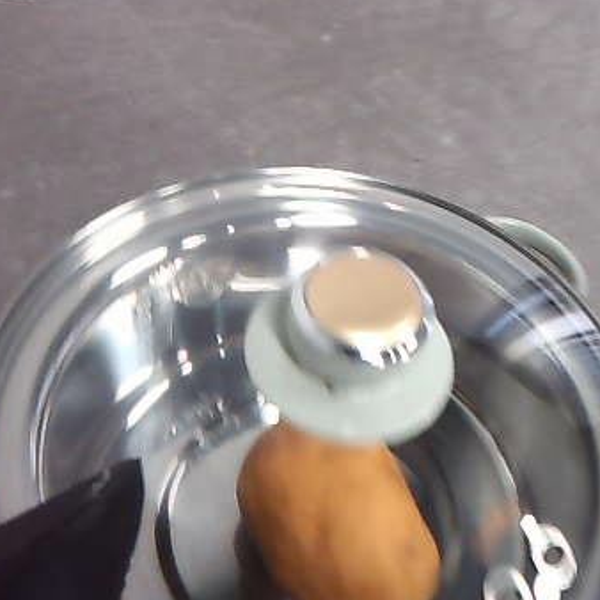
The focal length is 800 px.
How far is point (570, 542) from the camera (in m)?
0.311
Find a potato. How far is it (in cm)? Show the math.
Pixel: (336, 522)
Edges: (264, 559), (409, 492)
Span in pixels = √((409 - 264)² + (559 - 492)²) = 160 px
True span ≈ 6.4 cm
Distance = focal length · true span / span in pixels = 800 · 6.4 / 160 = 32.0 cm
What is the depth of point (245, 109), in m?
0.619
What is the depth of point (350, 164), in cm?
60.3
